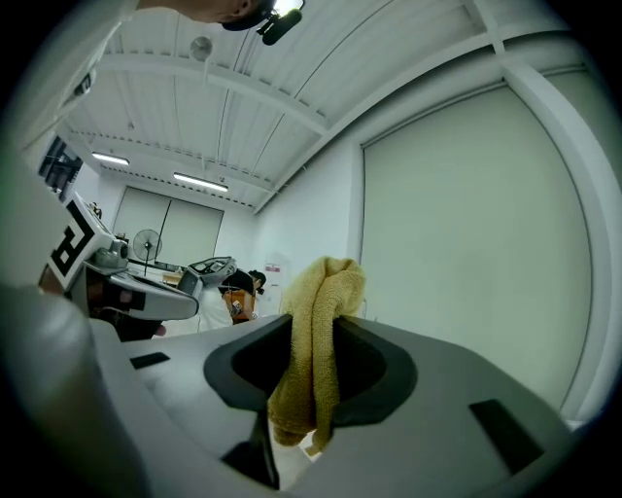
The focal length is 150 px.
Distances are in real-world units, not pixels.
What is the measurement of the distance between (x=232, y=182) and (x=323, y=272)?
3.751 m

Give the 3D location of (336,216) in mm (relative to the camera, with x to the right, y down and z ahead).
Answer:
(233, -290, 1328)

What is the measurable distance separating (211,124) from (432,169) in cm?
271.2

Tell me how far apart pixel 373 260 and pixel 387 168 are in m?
0.812

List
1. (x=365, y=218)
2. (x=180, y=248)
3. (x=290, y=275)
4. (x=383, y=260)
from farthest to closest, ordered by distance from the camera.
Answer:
(x=180, y=248), (x=290, y=275), (x=365, y=218), (x=383, y=260)

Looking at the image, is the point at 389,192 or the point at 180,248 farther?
the point at 180,248

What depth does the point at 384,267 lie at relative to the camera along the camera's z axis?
3.315 feet

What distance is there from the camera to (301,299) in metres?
0.096

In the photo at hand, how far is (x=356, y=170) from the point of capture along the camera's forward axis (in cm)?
128.1

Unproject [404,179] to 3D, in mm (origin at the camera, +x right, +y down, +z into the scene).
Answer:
(724, -531, 972)

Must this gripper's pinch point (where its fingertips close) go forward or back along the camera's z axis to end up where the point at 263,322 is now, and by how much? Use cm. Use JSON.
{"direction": "back", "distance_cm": 2.3}

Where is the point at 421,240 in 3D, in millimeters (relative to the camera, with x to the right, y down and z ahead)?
(710, -46, 823)

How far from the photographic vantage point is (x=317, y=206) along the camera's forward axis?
164.5 cm

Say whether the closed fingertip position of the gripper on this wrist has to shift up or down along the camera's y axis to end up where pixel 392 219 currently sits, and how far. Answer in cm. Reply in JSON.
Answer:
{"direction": "up", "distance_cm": 26.9}

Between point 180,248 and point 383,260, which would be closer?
point 383,260

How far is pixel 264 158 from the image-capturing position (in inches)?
86.69

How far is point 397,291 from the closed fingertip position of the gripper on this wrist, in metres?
1.007

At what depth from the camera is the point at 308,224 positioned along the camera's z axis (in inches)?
68.16

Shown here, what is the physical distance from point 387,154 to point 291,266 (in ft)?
5.450

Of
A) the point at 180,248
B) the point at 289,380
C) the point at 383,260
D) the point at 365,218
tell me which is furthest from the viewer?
the point at 180,248

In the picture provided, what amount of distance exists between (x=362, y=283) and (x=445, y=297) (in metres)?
0.928

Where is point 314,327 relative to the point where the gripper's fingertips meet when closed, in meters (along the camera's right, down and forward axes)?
(0.009, -0.001, -0.018)

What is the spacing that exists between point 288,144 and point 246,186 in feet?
5.638

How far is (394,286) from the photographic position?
91.9 cm

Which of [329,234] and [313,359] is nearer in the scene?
[313,359]

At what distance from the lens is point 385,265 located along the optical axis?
1008mm

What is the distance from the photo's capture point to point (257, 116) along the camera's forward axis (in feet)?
4.703
